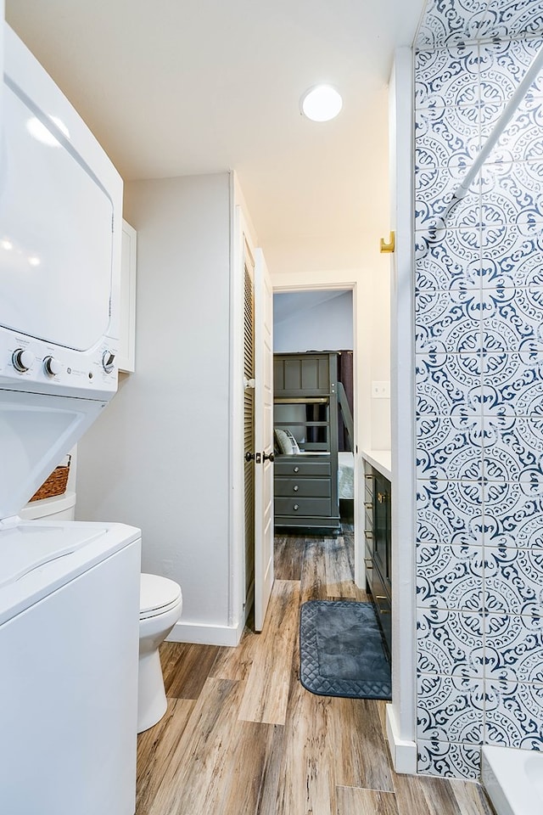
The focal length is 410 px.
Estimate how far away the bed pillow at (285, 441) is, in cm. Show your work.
Edge pixels: (287, 430), (287, 455)
Real size ≈ 25.6 cm
Size in the image = 455 - 430 = 25 px
Depth = focal length × real size / size in the image = 410 × 25.6 / 25 = 419.8 cm
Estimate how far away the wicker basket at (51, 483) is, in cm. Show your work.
Edge pixels: (70, 456), (33, 502)
Real size ≈ 25.0 cm
Size in the image = √((70 - 33)² + (502 - 456)²) = 59 px
Depth = focal length × real size / size in the image = 410 × 25.0 / 59 = 173.7 cm
